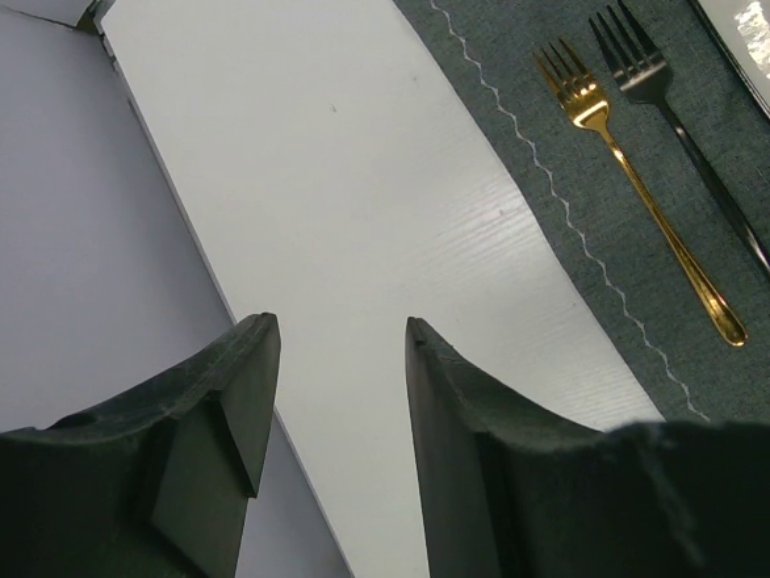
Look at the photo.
Sideways adjustment for the gold fork at x=578, y=92? [inches] Round it.
About 6 inches to the right, I think.
State the distance between the gripper fingertips and the black fork at x=643, y=72. [inches] Round it.
10 inches, roughly.
What is the distance that the fingertips are from the placemat at x=488, y=5? [inches] Round it.
Close to 11 inches.
